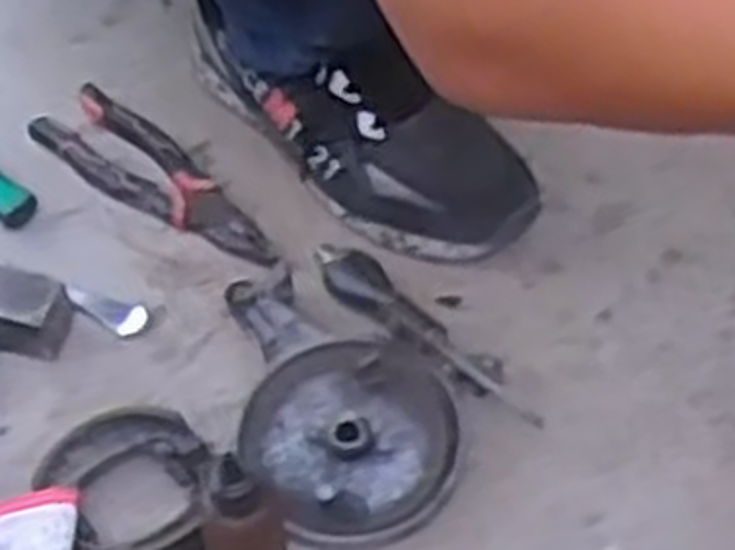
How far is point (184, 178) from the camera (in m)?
0.920
